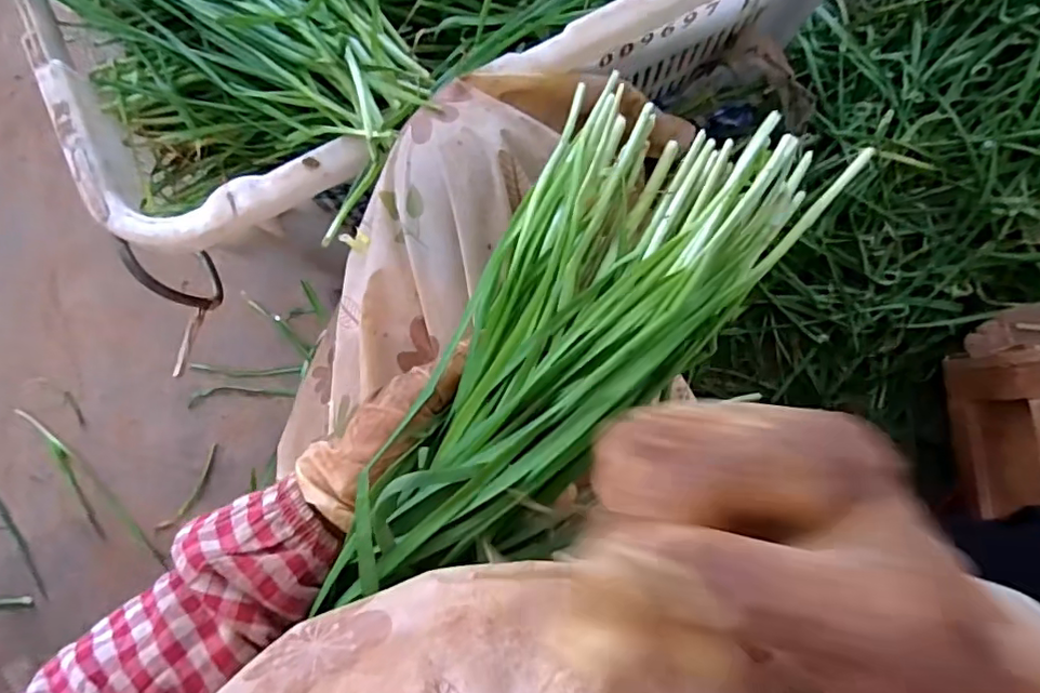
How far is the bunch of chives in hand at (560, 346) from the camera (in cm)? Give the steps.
Edges: (701, 130), (313, 613)
Physical size ≈ 29.3 cm
Apparent size = √((701 - 313)² + (613 - 130)²) = 620 px
Focal length ≈ 600 px
Distance from the camera = focal length × physical size / apparent size = 600 × 29.3 / 620 = 28.4 cm
